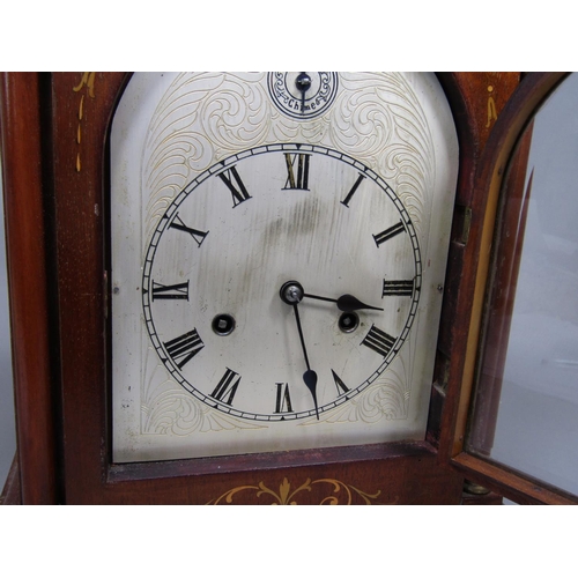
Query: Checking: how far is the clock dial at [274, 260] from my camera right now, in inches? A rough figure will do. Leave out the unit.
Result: 22
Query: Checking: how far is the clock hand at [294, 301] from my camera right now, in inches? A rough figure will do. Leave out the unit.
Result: 22
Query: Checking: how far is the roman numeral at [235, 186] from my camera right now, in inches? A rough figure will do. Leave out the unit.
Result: 21
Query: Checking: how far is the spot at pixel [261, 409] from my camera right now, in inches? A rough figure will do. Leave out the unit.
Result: 23
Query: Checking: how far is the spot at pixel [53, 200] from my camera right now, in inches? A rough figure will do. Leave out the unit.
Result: 20
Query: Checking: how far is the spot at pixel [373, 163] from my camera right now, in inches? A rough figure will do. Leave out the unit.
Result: 22
